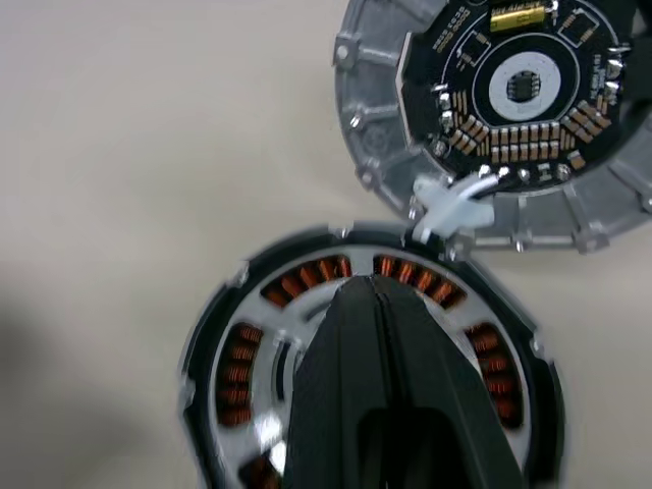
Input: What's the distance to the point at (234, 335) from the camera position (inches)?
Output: approximately 4.3 in
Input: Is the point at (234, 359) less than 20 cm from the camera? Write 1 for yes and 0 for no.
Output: 1
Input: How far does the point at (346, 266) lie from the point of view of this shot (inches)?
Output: approximately 4.9 in
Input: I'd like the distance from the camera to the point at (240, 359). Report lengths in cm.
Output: approximately 10.7 cm
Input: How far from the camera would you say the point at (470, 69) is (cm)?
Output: approximately 10.0 cm
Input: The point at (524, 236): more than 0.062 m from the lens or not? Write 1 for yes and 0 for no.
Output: 1
